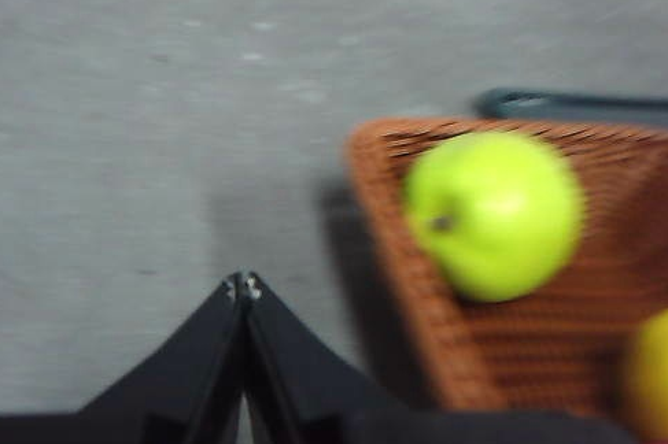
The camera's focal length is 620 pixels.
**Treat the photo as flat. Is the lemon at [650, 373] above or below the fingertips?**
below

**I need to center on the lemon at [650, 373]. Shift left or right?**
right

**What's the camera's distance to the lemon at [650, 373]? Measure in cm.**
22.3

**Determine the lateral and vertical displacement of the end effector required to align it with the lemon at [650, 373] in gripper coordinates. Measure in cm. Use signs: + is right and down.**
(14.6, 7.5)

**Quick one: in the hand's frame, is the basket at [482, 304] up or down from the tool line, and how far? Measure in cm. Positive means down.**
8.6

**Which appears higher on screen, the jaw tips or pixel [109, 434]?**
the jaw tips

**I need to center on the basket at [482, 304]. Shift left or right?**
right

